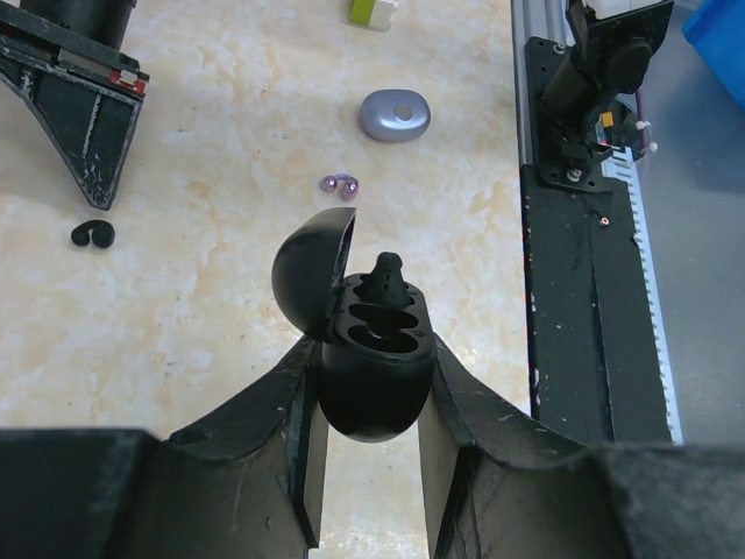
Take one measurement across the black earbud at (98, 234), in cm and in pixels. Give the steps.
Actual size ≈ 2.8 cm
Edges: (71, 234), (114, 234)
Apparent size = 114 - 71 = 43 px
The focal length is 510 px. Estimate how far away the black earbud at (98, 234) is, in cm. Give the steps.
Depth = focal length × actual size / apparent size = 510 × 2.8 / 43 = 33.2 cm
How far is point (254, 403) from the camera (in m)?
0.090
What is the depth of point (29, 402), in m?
0.304
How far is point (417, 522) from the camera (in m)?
0.331
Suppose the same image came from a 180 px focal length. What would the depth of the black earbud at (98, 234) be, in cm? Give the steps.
Depth = focal length × actual size / apparent size = 180 × 2.8 / 43 = 11.7 cm
